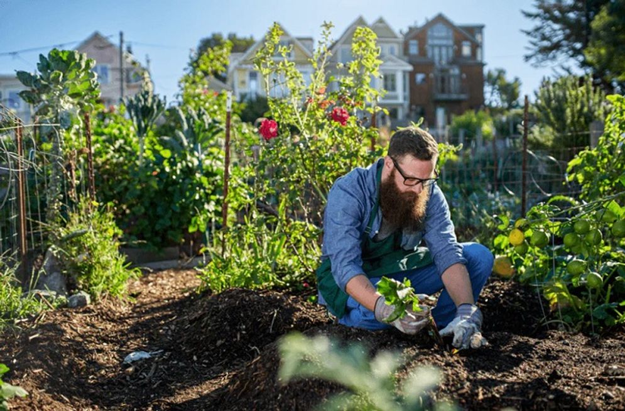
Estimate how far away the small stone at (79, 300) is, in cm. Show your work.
Edge pixels: (67, 300), (90, 299)
Real span: about 16.0 cm
Span in the image = sqrt((90 - 67)^2 + (300 - 299)^2) = 23 px
Focal length: about 680 px
Distance = focal length * real span / span in the image = 680 * 16.0 / 23 = 473.0 cm
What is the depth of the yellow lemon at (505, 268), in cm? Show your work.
Edge pixels: (504, 255), (504, 277)
Real span: about 13.1 cm
Span in the image = 277 - 255 = 22 px
Distance = focal length * real span / span in the image = 680 * 13.1 / 22 = 404.9 cm
